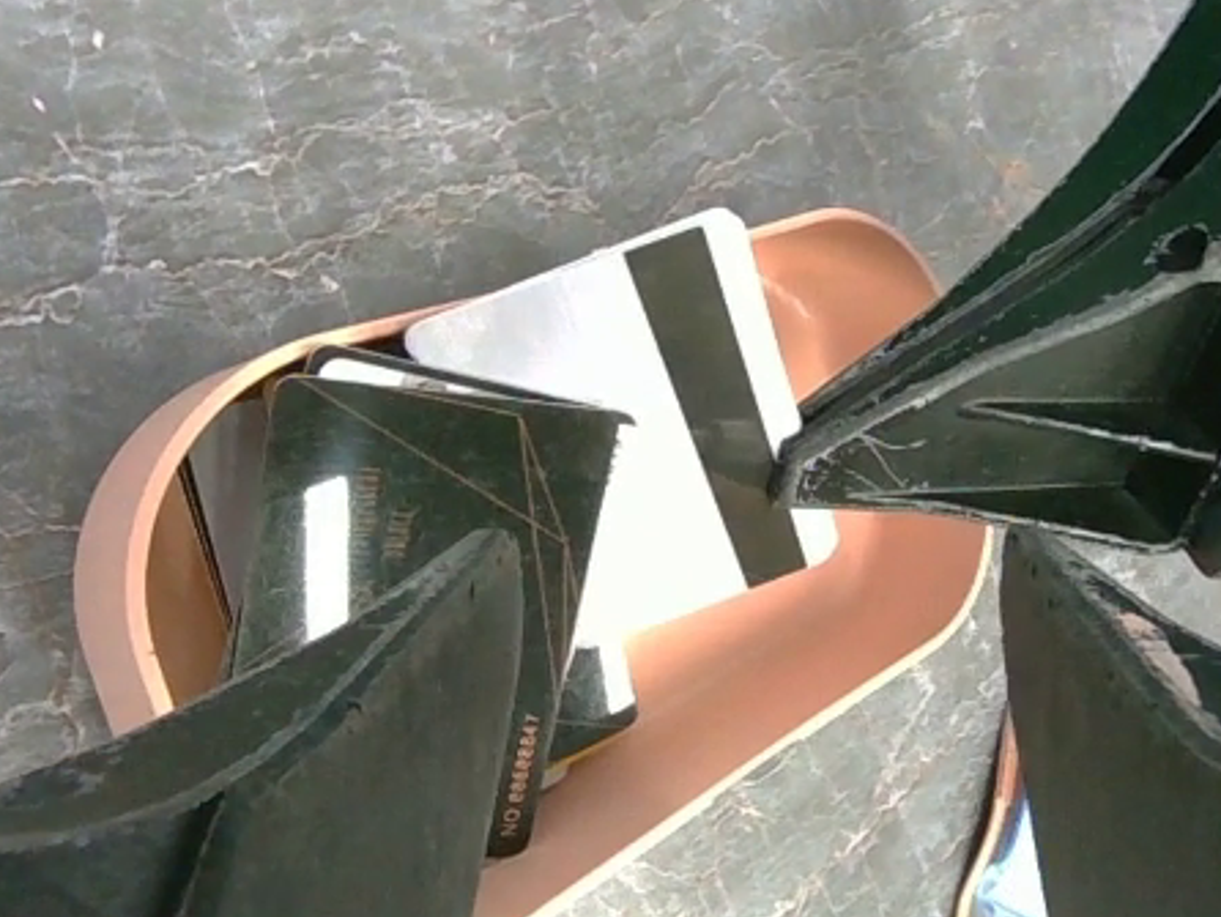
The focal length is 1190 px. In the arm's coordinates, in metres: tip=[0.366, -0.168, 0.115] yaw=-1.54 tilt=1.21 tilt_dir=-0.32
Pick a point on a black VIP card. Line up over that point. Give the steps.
Black VIP card: at (401, 466)
Where the gripper would land: (553, 574)
Offset right in the image ≈ -0.024 m
Offset up in the image ≈ 0.015 m
Image right, in the arm's axes = (cos(yaw), sin(yaw)) = (cos(-1.54), sin(-1.54)) = (0.031, -1.000)
Image up, in the arm's axes = (-sin(yaw), cos(yaw)) = (1.000, 0.031)
Move = offset right * image right + offset up * image up = -0.024 * (0.031, -1.000) + 0.015 * (1.000, 0.031) = (0.014, 0.024) m
Goal = tip + move = (0.366, -0.168) + (0.014, 0.024) = (0.380, -0.144) m
Distance to move = sqrt(0.014^2 + 0.024^2) = 0.028 m
Lined up before the move (within 0.02 m)? 0.028 >= 0.02, so no
